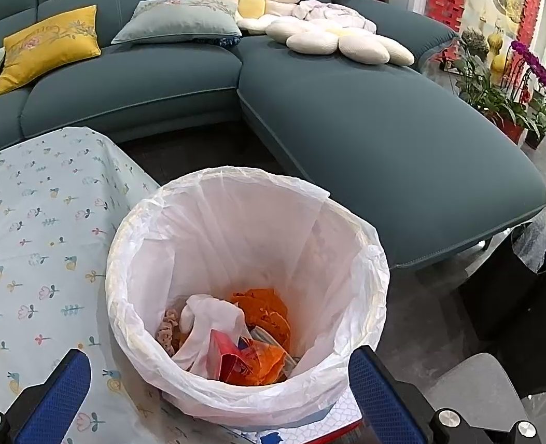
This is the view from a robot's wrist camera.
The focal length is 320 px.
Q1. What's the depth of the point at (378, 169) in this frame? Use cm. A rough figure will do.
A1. 55

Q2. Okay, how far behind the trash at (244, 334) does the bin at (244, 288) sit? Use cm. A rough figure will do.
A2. 8

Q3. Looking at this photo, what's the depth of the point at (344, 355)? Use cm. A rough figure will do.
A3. 21

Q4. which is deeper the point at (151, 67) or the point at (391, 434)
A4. point at (151, 67)

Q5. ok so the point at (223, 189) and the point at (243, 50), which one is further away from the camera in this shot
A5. point at (243, 50)

